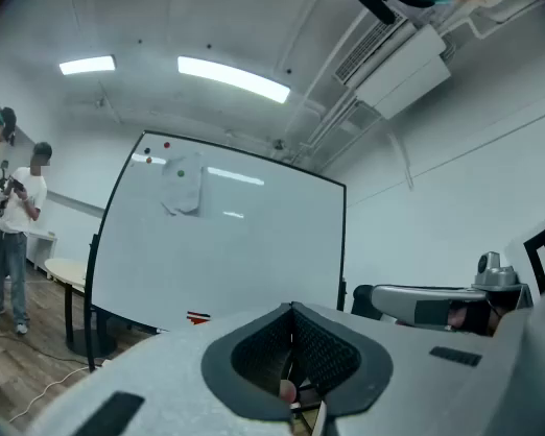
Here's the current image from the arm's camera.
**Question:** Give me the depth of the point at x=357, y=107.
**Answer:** Roughly 1587 mm from the viewpoint.

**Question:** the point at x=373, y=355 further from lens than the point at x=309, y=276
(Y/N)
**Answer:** N

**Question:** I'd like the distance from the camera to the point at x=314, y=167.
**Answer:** Close to 2874 mm.

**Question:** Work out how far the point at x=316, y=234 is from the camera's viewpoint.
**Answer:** The point at x=316, y=234 sits about 762 mm away.

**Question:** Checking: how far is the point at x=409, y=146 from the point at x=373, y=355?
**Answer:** About 2016 mm apart.

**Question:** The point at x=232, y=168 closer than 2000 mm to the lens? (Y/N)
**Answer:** Y

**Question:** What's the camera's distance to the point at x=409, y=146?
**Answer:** Depth: 1244 mm.

